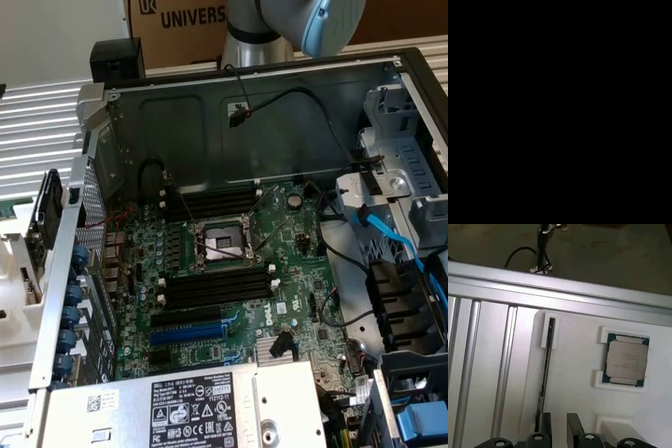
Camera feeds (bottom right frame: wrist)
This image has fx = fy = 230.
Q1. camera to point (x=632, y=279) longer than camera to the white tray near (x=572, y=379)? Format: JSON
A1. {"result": true}

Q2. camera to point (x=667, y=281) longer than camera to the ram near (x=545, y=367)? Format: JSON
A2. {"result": true}

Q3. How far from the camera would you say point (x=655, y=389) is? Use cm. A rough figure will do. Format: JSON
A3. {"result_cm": 25}

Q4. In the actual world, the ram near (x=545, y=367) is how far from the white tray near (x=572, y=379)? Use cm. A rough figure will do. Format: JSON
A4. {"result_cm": 3}

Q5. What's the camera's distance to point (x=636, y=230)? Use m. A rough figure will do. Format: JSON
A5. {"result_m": 1.16}

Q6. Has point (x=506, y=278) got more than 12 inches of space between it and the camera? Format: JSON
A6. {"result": false}

